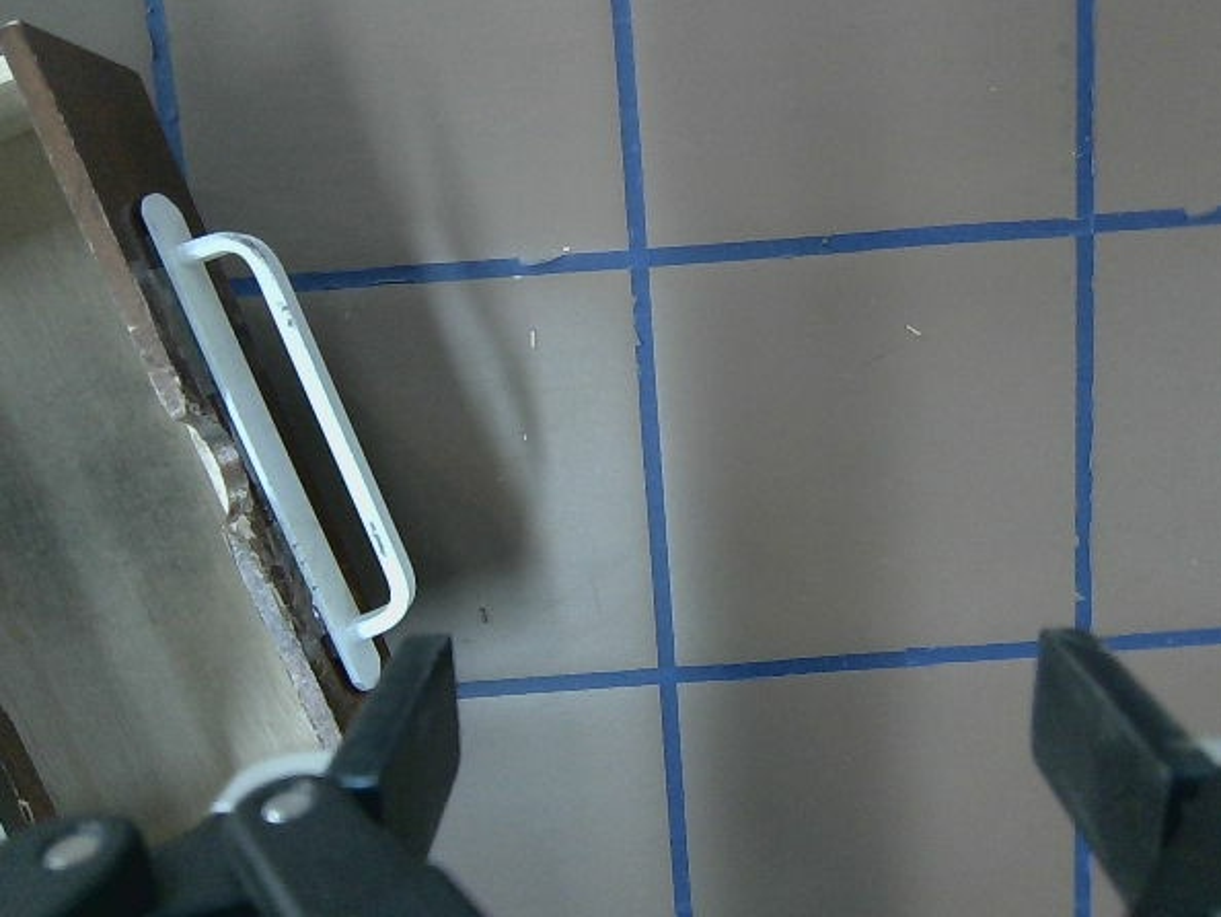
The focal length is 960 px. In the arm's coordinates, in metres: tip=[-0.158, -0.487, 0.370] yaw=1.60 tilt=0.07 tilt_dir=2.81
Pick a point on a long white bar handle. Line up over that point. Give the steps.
Long white bar handle: pixel (186, 253)
Where the gripper would land: (694, 399)
Error right in the picture ≈ -0.187 m
Error up in the picture ≈ 0.075 m
Picture right, in the arm's axes = (cos(yaw), sin(yaw)) = (cos(1.60), sin(1.60)) = (-0.029, 1.000)
Picture up, in the arm's axes = (-sin(yaw), cos(yaw)) = (-1.000, -0.029)
Move = error right × picture right + error up × picture up = -0.187 × (-0.029, 1.000) + 0.075 × (-1.000, -0.029) = (-0.070, -0.189) m
Goal = tip + move = (-0.158, -0.487) + (-0.070, -0.189) = (-0.228, -0.676) m
Distance to move = √((-0.070)² + (-0.189)²) = 0.202 m
Lined up before the move (within 0.02 m)? 0.202 ≥ 0.02, so no
